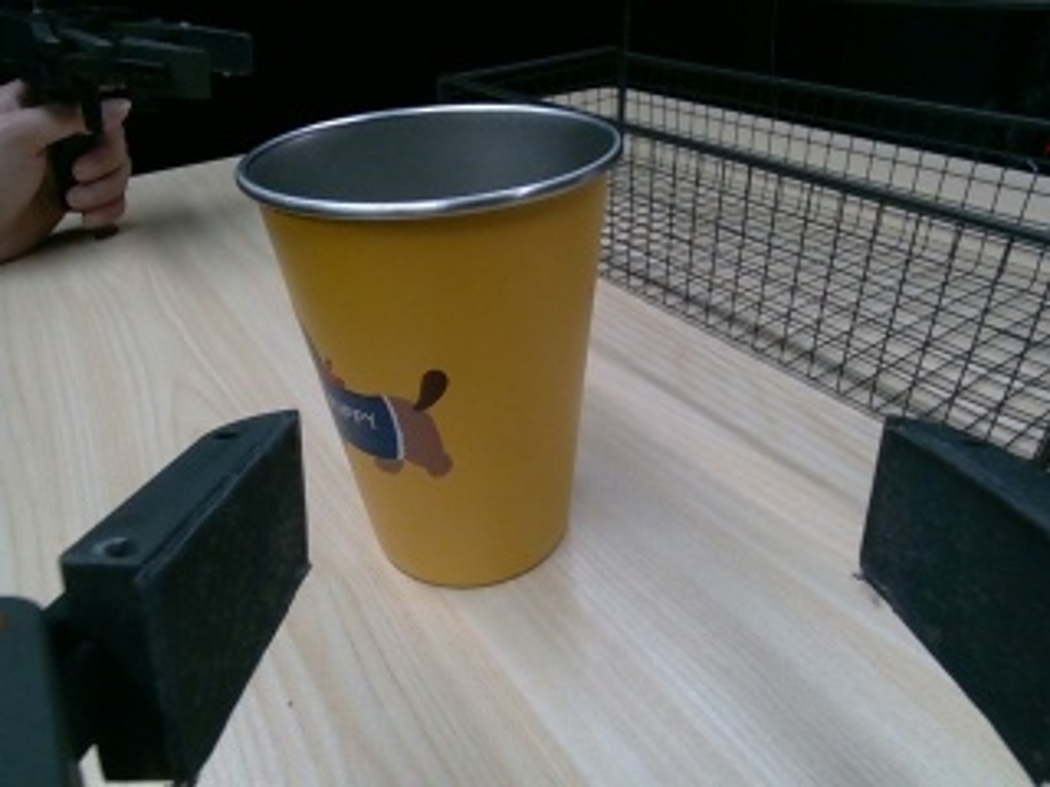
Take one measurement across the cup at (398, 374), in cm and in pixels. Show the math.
Physical size ≈ 11.8 cm
Edge pixels: (375, 533), (437, 108)
Apparent size = √((437 - 375)² + (533 - 108)²) = 429 px
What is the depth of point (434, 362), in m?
0.15
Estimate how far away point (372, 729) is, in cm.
16.4
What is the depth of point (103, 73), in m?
0.35
